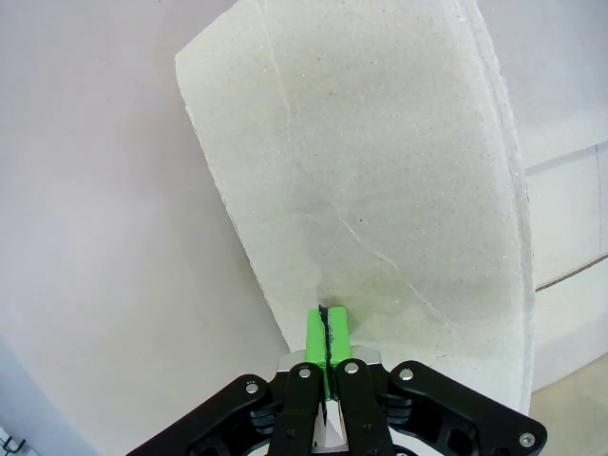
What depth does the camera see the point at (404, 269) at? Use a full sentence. Judging by eye, the point at (404, 269) is 5.0 in from the camera.
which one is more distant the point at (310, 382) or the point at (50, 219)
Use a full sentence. Of the point at (310, 382) and the point at (50, 219), the more remote from the camera is the point at (50, 219).
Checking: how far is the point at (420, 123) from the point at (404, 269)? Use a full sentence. As the crow flies, the point at (420, 123) to the point at (404, 269) is 2.2 in.
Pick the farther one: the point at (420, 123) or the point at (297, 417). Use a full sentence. Between the point at (420, 123) and the point at (297, 417), the more distant from the lens is the point at (420, 123).
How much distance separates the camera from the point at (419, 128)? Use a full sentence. From the lens, the point at (419, 128) is about 4.0 in away.
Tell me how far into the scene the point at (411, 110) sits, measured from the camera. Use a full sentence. The z-distance from the camera to the point at (411, 110) is 4.0 in.
